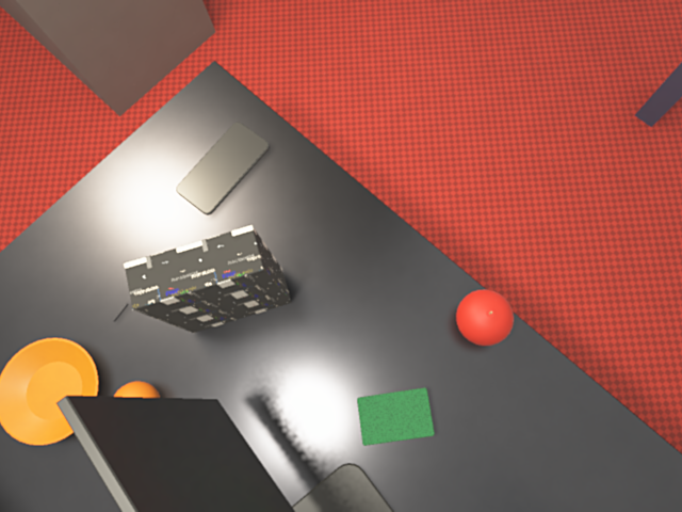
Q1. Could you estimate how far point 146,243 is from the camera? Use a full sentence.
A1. The camera sees point 146,243 at a depth of 865 mm.

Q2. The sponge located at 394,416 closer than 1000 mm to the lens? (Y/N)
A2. Y

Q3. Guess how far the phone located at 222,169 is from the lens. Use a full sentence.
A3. The phone located at 222,169 sits 883 mm from the camera.

